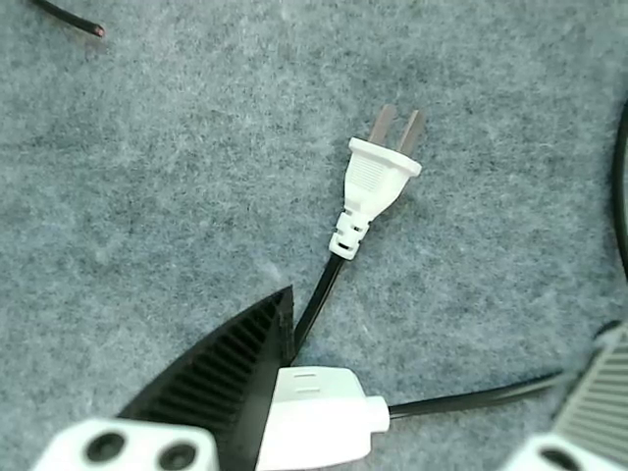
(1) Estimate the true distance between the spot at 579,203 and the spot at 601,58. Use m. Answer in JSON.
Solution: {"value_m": 0.051}
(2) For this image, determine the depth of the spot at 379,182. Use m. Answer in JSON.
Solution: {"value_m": 0.140}
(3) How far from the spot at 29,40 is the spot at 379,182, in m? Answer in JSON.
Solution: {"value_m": 0.141}
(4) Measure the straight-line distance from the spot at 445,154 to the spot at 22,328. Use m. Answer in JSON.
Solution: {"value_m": 0.166}
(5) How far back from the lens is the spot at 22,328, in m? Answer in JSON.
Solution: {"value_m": 0.163}
